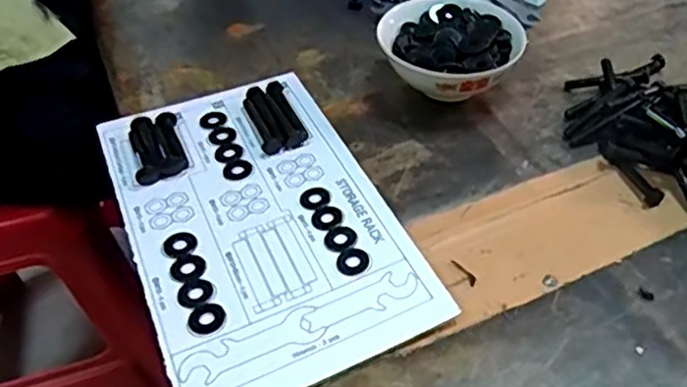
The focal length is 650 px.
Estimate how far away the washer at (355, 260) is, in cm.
48.2
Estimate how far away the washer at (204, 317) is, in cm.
44.5
